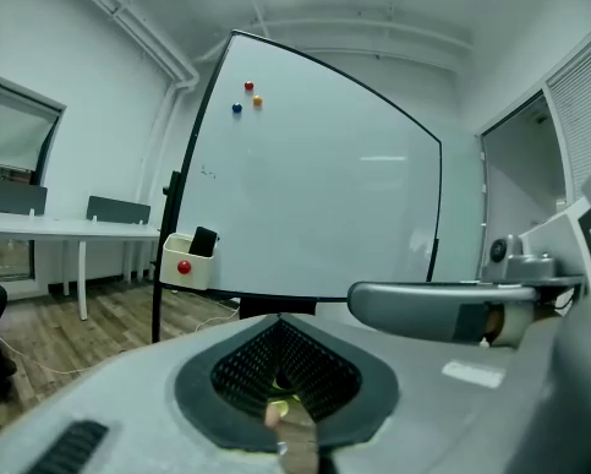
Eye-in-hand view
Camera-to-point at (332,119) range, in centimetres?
about 58.3 cm
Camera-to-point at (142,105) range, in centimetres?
about 145.5 cm
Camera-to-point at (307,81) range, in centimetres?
about 53.3 cm
